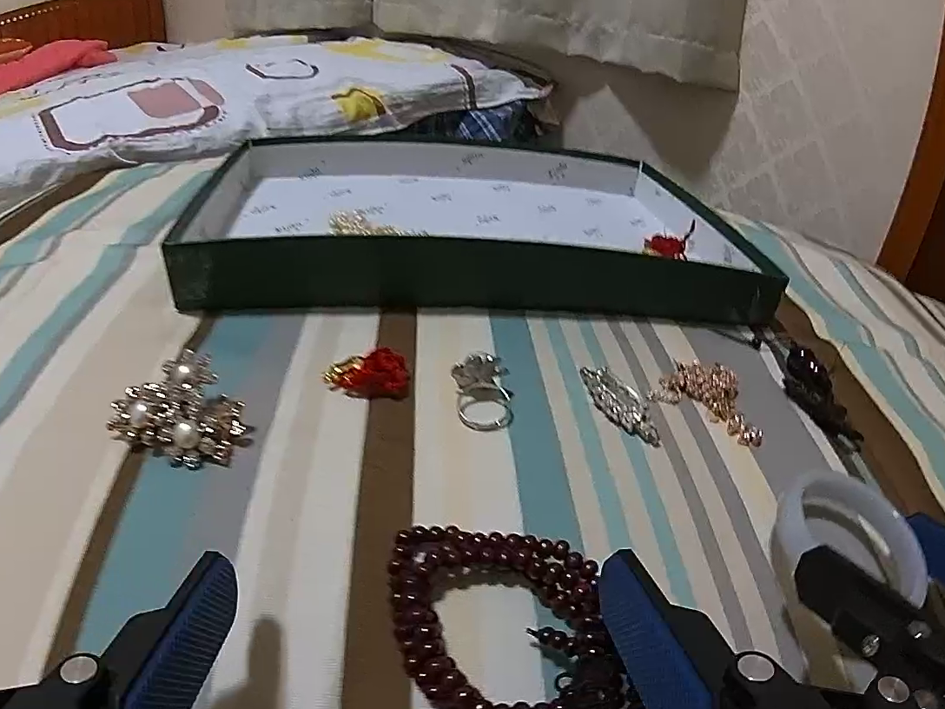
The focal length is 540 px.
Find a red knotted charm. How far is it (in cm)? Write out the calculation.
Pixel: (371, 372)
Edge pixels: (327, 371), (410, 374)
Size in pixels = √((410 − 327)² + (374 − 371)²) = 83 px
Real size ≈ 3.1 cm
Depth = focal length × real size ÷ size in pixels = 540 × 3.1 ÷ 83 = 20.2 cm
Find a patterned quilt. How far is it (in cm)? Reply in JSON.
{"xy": [90, 111], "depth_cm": 53.5}
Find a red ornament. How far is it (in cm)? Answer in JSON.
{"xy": [667, 243], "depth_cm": 31.3}
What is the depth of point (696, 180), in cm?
83.1
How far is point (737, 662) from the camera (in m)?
0.068
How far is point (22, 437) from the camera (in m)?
0.165
